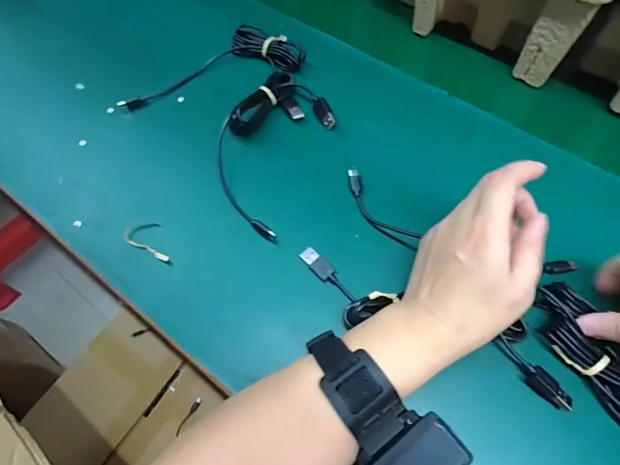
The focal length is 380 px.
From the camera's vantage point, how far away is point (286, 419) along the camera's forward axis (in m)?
0.217

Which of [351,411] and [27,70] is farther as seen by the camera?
[27,70]

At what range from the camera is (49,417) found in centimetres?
69.2

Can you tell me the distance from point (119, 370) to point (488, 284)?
74.0cm

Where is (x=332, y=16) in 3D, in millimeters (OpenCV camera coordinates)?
(32, -306, 543)

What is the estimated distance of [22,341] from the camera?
2.928 ft

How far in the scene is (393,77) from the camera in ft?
1.283

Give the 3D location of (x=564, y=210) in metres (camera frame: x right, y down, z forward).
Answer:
(0.244, -0.021, 0.363)

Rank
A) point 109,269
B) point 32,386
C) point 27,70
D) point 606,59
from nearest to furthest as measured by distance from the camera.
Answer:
point 109,269 < point 606,59 < point 27,70 < point 32,386

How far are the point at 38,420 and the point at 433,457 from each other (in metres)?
0.773

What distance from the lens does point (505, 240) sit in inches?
8.91

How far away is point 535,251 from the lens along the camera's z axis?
9.48 inches

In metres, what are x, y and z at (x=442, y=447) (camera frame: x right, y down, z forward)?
(0.074, 0.119, 0.210)

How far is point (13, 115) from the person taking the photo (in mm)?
427

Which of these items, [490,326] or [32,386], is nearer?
[490,326]

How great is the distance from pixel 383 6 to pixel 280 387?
46.8 cm

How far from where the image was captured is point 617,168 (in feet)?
1.376

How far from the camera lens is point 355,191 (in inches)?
13.45

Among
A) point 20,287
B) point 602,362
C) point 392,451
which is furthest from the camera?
point 20,287

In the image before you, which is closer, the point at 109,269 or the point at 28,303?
the point at 109,269

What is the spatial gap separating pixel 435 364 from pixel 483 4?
379mm

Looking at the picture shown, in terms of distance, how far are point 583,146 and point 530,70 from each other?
0.376ft

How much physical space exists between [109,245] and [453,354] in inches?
11.18
